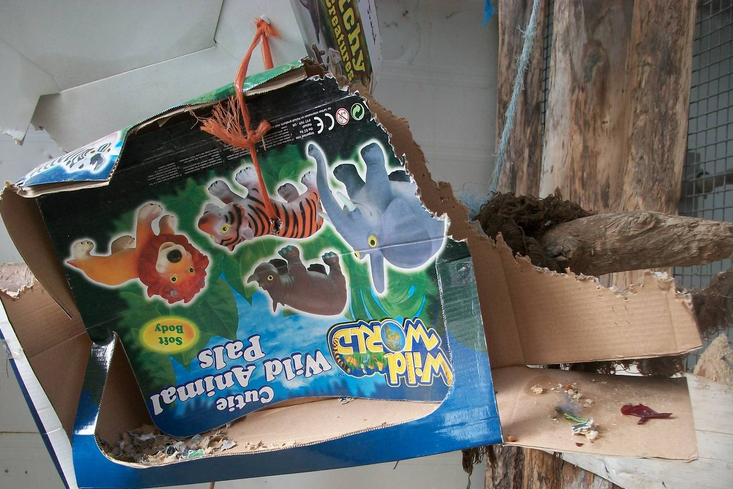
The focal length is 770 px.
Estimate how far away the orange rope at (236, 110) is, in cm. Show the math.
Opposite edges: (269, 22), (267, 216)
Real size: about 20.9 cm
Apparent size = sqrt((269 - 267)^2 + (216 - 22)^2) = 194 px
Depth = focal length * real size / apparent size = 770 * 20.9 / 194 = 83.0 cm
